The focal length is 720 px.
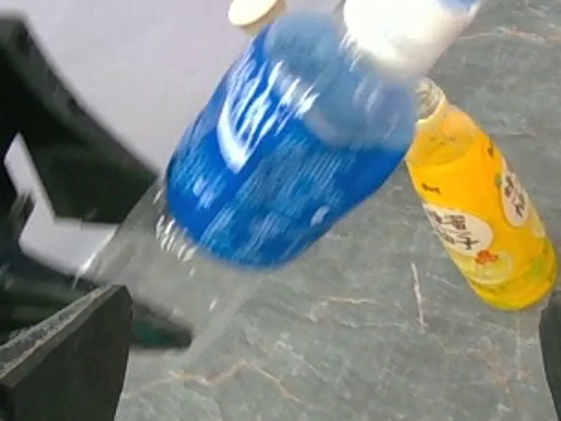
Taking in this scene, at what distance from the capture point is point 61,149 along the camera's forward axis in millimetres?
309

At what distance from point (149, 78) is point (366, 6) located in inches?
27.88

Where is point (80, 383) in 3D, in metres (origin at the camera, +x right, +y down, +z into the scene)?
(-0.033, 0.029, 0.123)

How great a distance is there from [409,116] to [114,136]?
0.468 ft

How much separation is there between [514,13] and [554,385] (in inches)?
25.57

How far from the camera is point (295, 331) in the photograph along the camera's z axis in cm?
63.5

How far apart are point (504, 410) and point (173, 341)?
304mm

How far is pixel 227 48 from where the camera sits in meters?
0.912

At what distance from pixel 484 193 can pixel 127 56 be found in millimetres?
536

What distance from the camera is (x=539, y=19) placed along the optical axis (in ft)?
2.271

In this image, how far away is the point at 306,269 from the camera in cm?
66.7

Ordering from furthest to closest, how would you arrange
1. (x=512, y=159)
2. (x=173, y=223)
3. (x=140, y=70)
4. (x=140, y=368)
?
(x=140, y=70) → (x=140, y=368) → (x=512, y=159) → (x=173, y=223)

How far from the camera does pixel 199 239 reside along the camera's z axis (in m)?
0.245

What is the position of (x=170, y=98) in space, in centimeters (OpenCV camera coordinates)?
(-13.3, -13.7, 90.0)

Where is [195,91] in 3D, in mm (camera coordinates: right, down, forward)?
(-104, -149, 915)

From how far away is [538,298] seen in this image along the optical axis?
0.524 metres

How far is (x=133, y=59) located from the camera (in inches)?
33.61

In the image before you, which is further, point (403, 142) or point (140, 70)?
point (140, 70)

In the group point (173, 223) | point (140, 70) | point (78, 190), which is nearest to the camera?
point (173, 223)

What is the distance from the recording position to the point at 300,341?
0.626 metres

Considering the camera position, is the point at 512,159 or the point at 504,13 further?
the point at 504,13

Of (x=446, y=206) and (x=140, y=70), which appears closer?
(x=446, y=206)

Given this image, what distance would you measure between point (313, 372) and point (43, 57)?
1.255 feet
